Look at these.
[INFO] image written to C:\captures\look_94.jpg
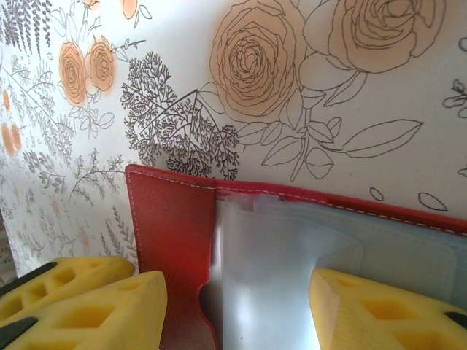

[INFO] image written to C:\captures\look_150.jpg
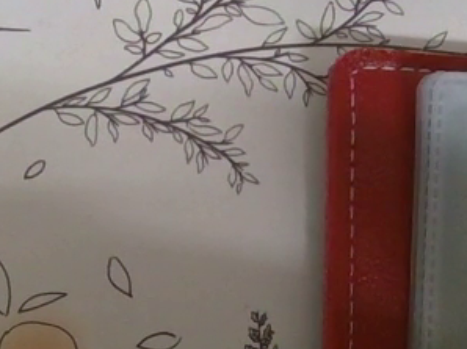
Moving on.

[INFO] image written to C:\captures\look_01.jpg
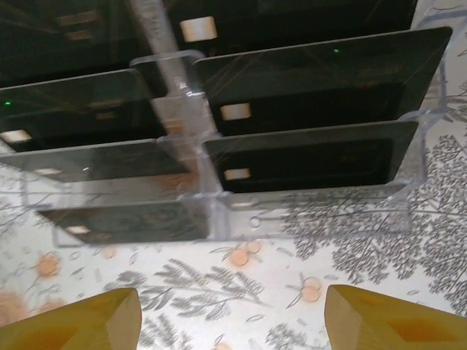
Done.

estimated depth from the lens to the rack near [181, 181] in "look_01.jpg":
208mm.
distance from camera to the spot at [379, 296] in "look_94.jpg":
71mm.
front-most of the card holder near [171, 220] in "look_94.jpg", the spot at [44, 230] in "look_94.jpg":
The card holder near [171, 220] in "look_94.jpg".
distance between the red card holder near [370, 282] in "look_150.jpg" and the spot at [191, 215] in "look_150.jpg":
31mm.
